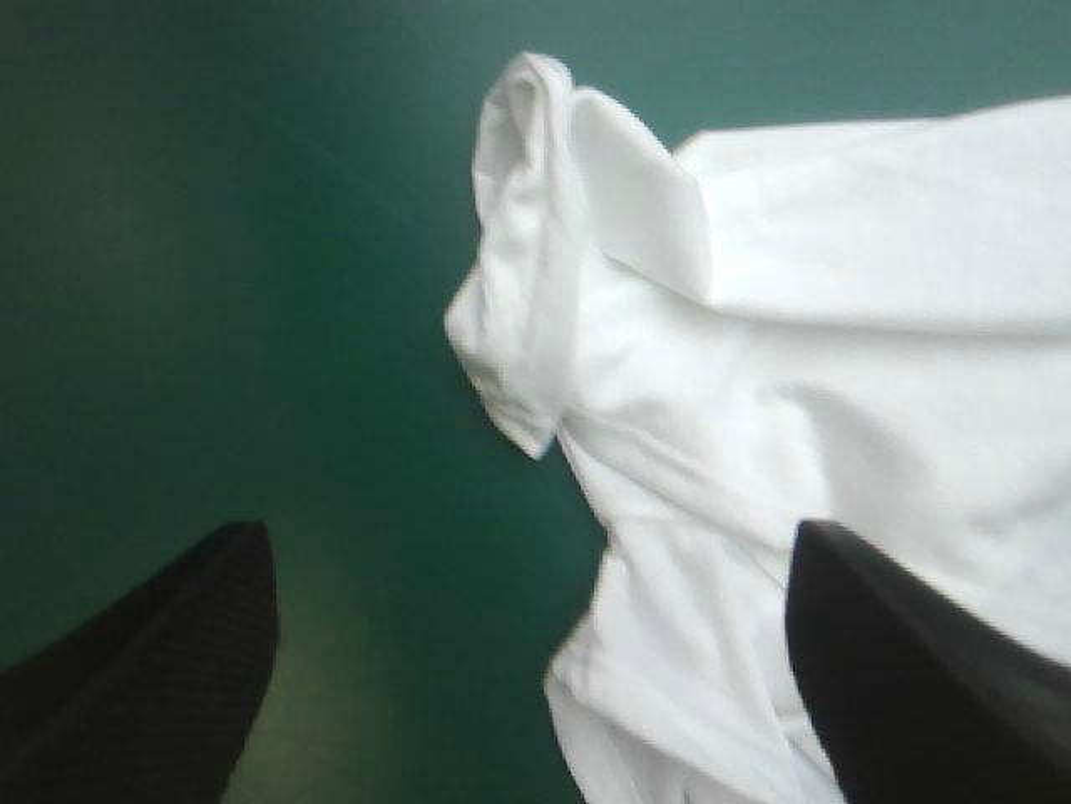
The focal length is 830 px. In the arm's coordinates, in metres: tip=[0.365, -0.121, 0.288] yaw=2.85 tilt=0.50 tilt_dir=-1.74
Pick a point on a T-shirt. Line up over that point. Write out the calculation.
T-shirt: at (805, 334)
Spot straight below the gripper: (572, 510)
Offset right in the picture: about 0.093 m
Offset up in the picture: about 0.066 m
Picture right, in the arm's axes = (cos(yaw), sin(yaw)) = (cos(2.85), sin(2.85)) = (-0.958, 0.287)
Picture up, in the arm's axes = (-sin(yaw), cos(yaw)) = (-0.287, -0.958)
Move = offset right * picture right + offset up * picture up = 0.093 * (-0.958, 0.287) + 0.066 * (-0.287, -0.958) = (-0.108, -0.037) m
Goal = tip + move = (0.365, -0.121) + (-0.108, -0.037) = (0.257, -0.158) m
Length of the move = sqrt((-0.108)^2 + (-0.037)^2) = 0.114 m
Lined up already (within 0.02 m)? 0.114 >= 0.02, so no
